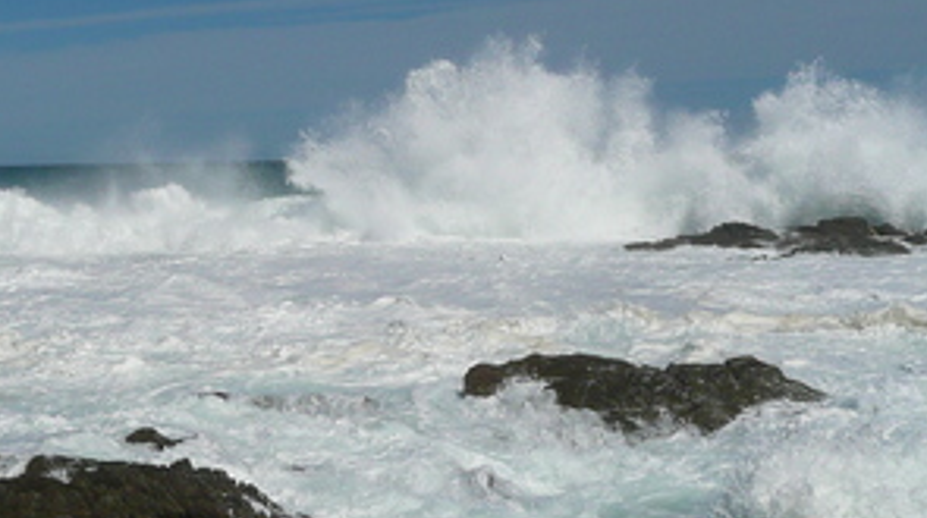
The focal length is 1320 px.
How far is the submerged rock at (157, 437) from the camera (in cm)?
607.8
